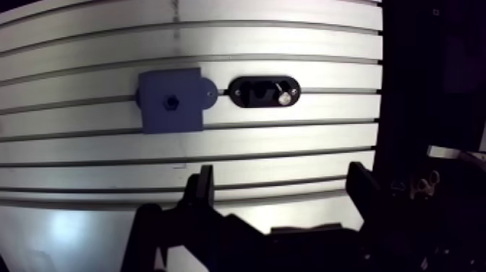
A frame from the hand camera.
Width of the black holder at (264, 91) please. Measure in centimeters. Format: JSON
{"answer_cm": 4.5}

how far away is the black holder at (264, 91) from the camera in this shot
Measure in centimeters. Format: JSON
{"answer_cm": 37.9}

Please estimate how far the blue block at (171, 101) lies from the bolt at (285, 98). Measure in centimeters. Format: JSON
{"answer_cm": 14.4}

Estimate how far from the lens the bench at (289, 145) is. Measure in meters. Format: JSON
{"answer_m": 0.426}

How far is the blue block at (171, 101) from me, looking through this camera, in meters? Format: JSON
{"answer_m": 0.330}

